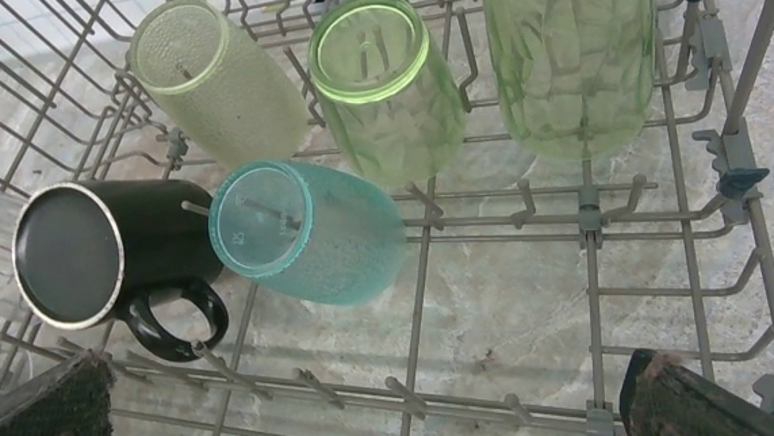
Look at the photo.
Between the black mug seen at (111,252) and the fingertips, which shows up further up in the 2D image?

In the 2D image, the black mug seen at (111,252) appears further up.

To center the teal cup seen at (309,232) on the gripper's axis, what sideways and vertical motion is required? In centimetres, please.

To line the gripper up with the teal cup seen at (309,232) in its own frame, it should move 2.3 cm to the left and 4.5 cm down.

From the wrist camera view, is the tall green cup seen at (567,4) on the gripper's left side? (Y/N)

N

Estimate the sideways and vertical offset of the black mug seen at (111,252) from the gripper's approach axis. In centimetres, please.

Shift 13.1 cm to the left and 7.9 cm down.

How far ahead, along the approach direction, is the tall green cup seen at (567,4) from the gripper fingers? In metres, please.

0.139 m or so.

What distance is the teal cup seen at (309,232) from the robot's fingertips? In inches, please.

It's 5.4 in.

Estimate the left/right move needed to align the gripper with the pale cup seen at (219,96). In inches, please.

3.1 in to the left.

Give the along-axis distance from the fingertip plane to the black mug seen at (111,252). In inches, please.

6.4 in more.

